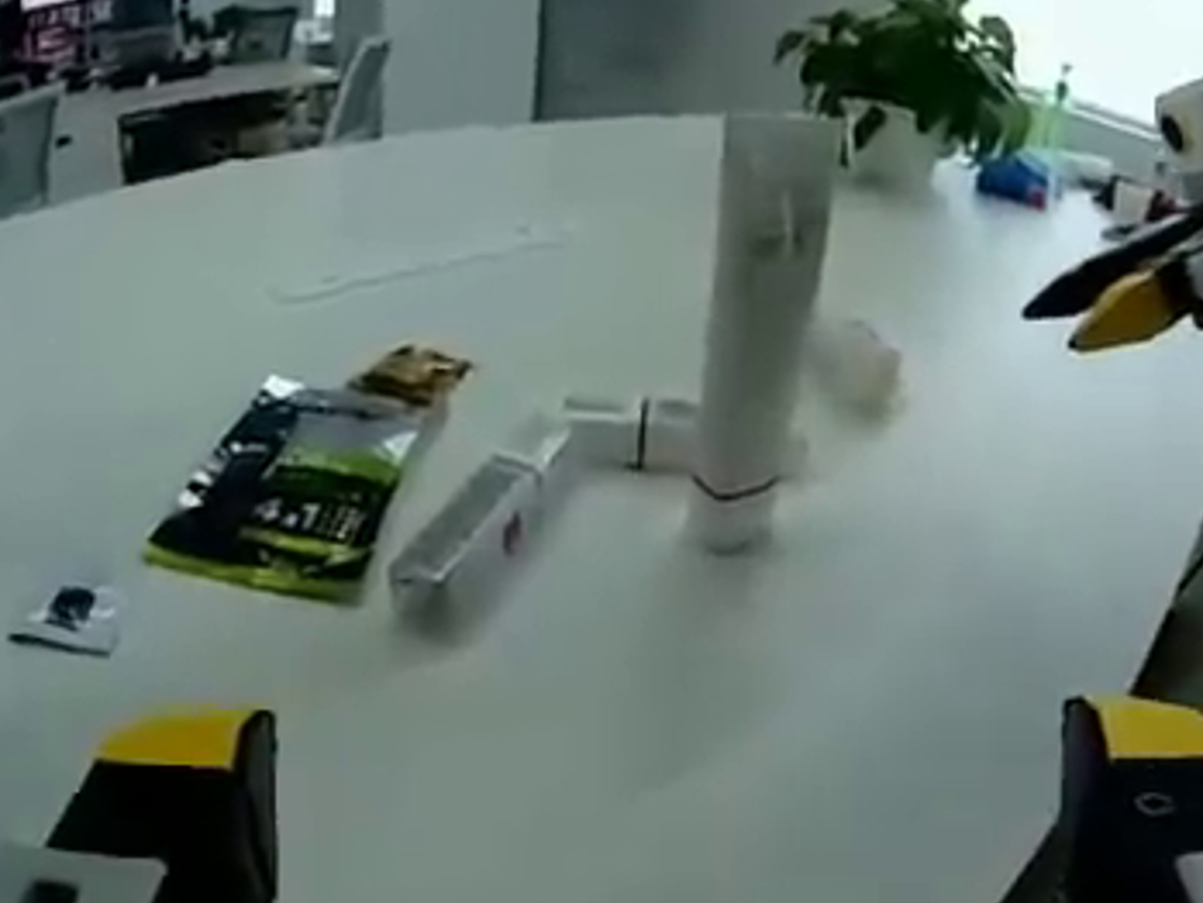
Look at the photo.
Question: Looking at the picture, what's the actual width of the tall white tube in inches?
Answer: 1.5 inches

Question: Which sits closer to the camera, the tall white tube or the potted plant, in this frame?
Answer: The tall white tube

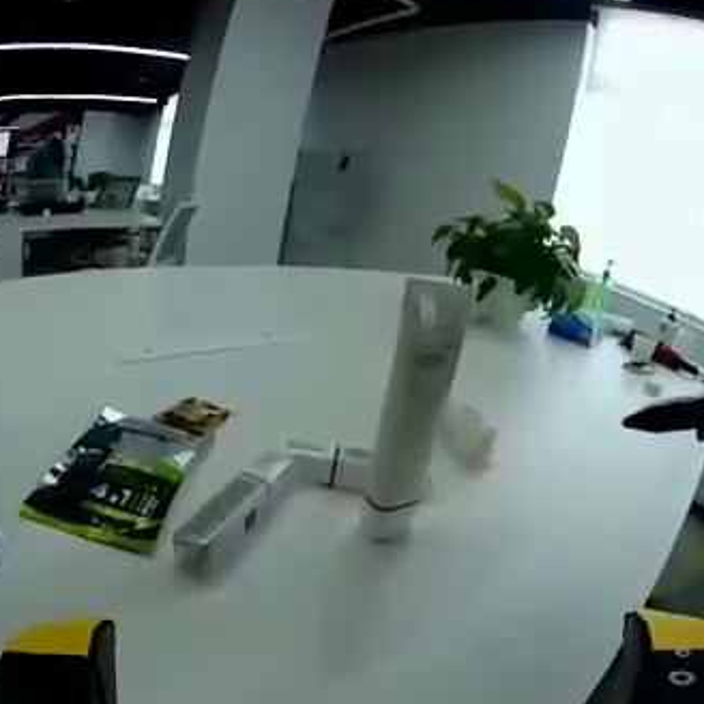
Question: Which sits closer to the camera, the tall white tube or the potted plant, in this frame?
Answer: The tall white tube

